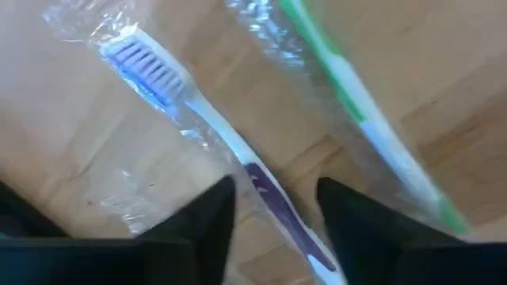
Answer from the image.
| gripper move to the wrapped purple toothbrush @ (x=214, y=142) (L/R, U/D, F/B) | left: 0.9 inches, then up: 1.2 inches, then back: 1.0 inches |
